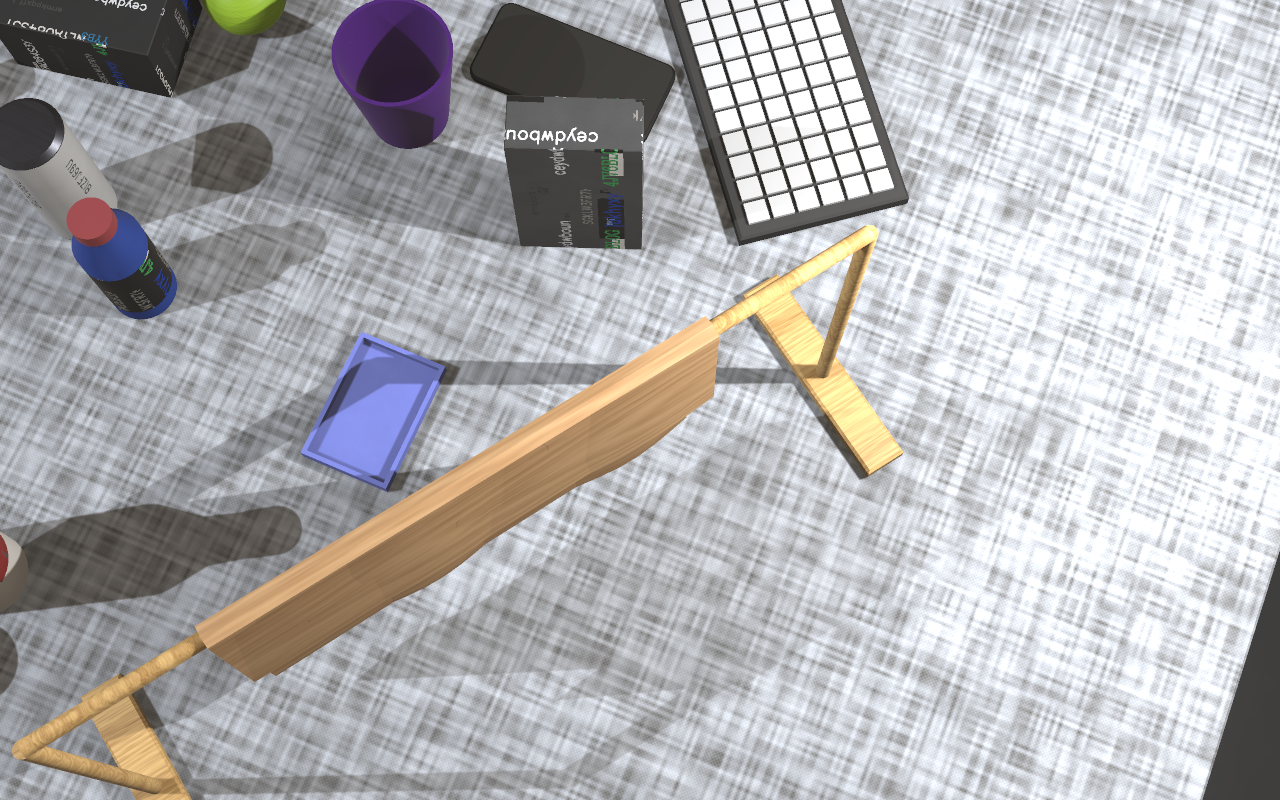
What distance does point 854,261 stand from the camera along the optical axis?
1.020 metres

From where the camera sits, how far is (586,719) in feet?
3.857

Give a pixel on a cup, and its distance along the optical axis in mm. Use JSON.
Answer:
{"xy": [397, 69], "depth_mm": 1298}

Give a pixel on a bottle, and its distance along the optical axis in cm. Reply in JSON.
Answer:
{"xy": [120, 259], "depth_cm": 116.5}

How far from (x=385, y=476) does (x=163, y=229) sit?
256 mm

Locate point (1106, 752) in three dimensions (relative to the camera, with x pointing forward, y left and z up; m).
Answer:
(1.170, -0.316, -0.239)

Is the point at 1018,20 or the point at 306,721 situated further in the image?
the point at 1018,20

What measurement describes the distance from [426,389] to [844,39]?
0.413 meters

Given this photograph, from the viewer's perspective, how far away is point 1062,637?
3.912 ft

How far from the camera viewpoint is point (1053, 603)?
119.9 centimetres

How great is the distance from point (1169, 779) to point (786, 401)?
0.367 metres

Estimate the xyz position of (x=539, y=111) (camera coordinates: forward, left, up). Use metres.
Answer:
(1.119, 0.065, 0.187)

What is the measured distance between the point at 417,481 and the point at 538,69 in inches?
12.97

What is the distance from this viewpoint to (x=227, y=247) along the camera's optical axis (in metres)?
1.274

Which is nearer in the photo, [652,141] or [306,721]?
[306,721]

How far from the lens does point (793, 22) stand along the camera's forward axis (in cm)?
131.3

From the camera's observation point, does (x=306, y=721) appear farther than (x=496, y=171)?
No

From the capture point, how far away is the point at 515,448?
3.088 ft

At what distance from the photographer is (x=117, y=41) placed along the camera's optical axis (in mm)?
1247
